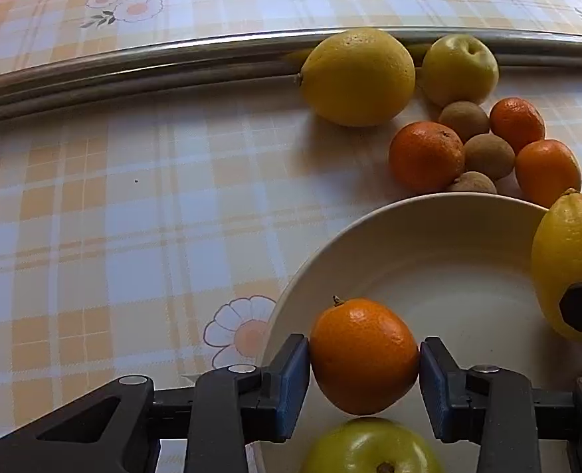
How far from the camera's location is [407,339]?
0.142 meters

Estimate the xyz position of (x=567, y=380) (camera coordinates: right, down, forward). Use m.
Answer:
(0.121, 0.066, 0.191)

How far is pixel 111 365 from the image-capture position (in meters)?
0.193

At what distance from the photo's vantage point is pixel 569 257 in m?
0.168

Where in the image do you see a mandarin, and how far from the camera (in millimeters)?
(363,355), 137 millimeters

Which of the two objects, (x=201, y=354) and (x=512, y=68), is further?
(x=512, y=68)

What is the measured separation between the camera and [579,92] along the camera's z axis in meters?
0.319

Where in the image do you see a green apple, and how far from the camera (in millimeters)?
(371,457), 138 millimeters

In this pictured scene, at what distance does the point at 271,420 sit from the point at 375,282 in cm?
11.9

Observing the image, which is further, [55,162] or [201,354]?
[55,162]

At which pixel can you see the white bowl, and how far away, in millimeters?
(437, 259), 221 millimeters

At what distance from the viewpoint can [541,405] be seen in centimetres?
8.7

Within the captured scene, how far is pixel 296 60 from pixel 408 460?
0.228 meters

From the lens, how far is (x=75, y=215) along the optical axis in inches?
9.18

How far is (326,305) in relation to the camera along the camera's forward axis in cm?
19.7

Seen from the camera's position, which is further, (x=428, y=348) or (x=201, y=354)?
(x=201, y=354)

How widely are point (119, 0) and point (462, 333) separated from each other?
346 mm

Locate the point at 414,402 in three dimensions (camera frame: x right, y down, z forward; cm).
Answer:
(4.8, 6.6, 18.5)

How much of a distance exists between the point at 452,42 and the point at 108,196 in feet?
0.686

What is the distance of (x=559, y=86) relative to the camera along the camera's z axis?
322 mm

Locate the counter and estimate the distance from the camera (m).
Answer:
(72, 212), 0.233 m
